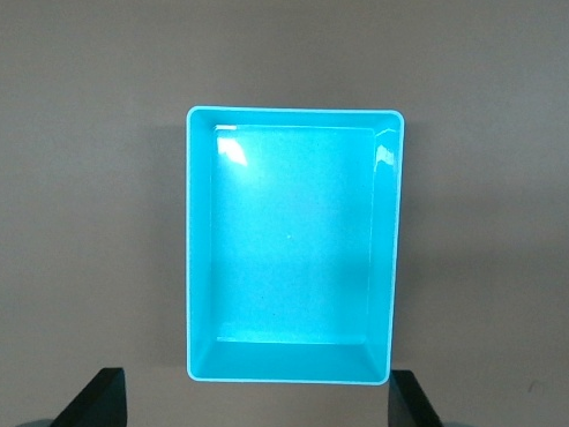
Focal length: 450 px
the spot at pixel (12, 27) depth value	58.7 cm
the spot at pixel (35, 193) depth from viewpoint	60.7 cm
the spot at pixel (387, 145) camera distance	55.4 cm
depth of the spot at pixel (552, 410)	63.9 cm
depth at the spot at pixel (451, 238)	61.5 cm
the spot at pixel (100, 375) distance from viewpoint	14.9 cm
